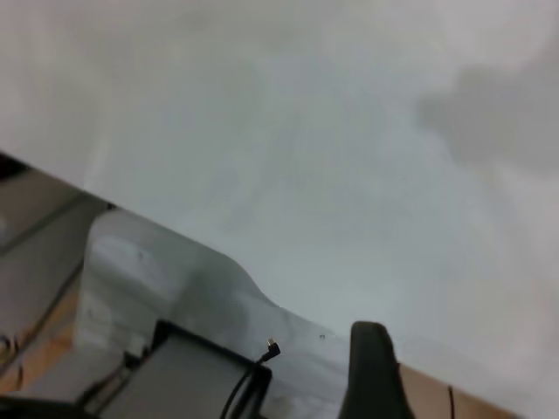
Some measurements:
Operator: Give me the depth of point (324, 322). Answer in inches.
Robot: Roughly 17.2 in.
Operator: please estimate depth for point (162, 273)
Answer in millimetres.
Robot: 750 mm from the camera.
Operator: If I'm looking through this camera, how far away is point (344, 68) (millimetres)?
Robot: Somewhere near 362 mm.
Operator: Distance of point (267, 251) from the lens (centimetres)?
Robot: Roughly 43.2 cm.
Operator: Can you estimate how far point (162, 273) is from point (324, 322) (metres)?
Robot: Estimated: 0.370 m.
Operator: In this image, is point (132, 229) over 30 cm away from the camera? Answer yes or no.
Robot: Yes.
